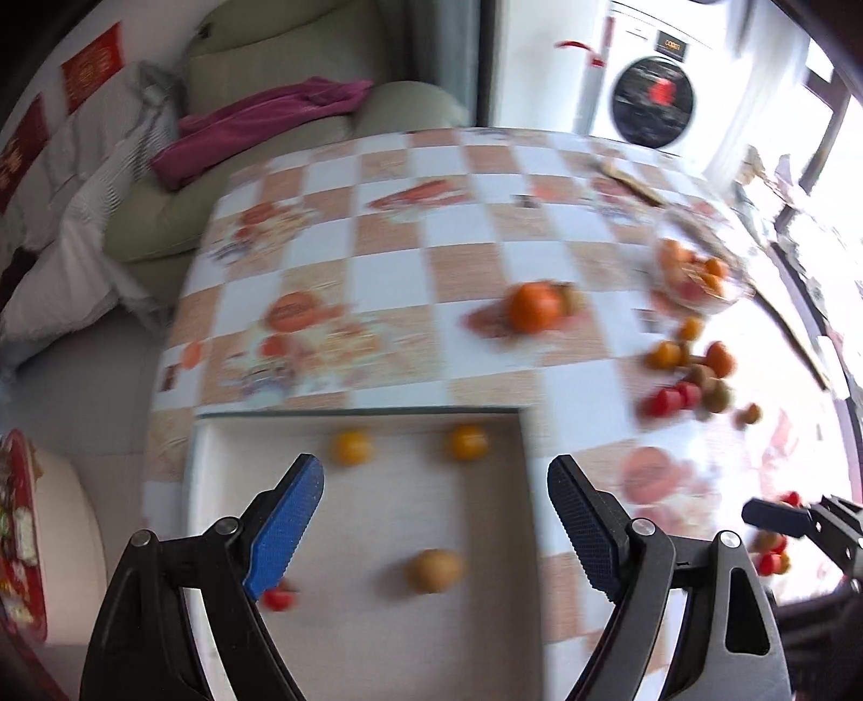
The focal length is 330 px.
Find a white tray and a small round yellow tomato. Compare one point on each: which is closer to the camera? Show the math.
White tray: pixel (357, 638), depth ≈ 14.6 cm
Small round yellow tomato: pixel (468, 441), depth ≈ 18.8 cm
Compare the depths: 14.6 < 18.8
Closer: white tray
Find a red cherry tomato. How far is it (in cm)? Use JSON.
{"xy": [690, 392], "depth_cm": 19.9}
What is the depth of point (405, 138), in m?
0.364
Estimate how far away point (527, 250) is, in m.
0.282
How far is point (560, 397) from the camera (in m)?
0.221
